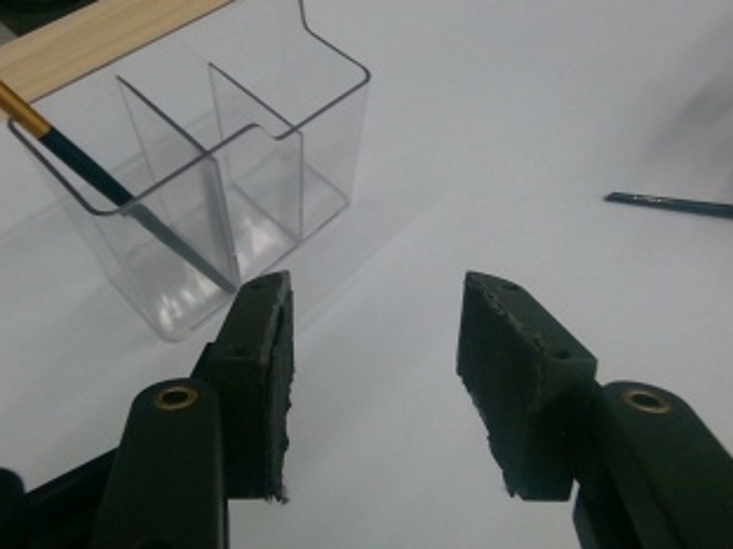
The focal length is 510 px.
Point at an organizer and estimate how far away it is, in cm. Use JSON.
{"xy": [217, 118], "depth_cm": 24.7}
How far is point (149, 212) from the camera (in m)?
0.164
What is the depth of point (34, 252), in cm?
26.1
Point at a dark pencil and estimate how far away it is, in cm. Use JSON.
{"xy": [701, 207], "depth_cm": 30.0}
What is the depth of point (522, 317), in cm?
8.2
